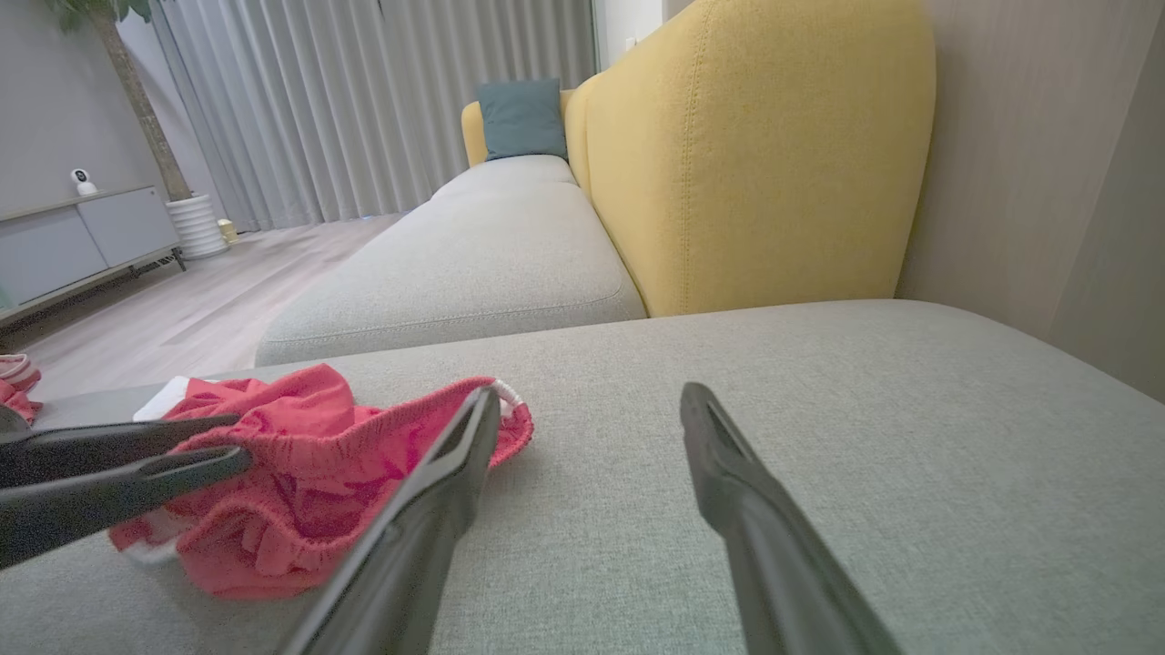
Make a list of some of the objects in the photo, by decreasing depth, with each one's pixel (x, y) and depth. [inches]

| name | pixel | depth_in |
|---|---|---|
| gray curtain | [302, 112] | 125.2 |
| white plant pot | [194, 220] | 107.4 |
| green potted tree | [192, 215] | 106.6 |
| teal cushion | [524, 117] | 96.9 |
| yellow gray sofa | [743, 153] | 18.5 |

